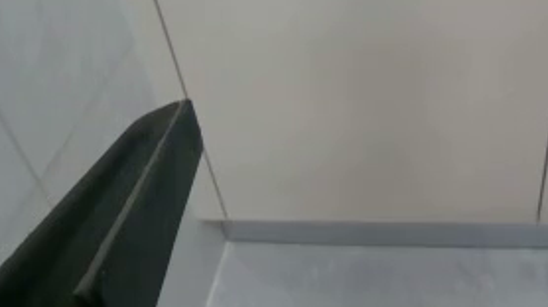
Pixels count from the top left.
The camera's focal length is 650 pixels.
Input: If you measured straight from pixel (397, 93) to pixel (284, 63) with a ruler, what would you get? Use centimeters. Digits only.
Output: 12
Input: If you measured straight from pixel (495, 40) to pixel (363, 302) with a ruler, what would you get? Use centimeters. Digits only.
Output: 41
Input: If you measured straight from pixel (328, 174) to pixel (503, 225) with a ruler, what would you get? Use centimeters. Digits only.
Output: 27
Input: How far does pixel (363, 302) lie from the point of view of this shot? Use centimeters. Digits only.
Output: 85
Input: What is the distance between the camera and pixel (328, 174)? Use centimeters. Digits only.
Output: 75
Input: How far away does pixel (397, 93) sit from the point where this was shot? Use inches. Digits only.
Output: 26
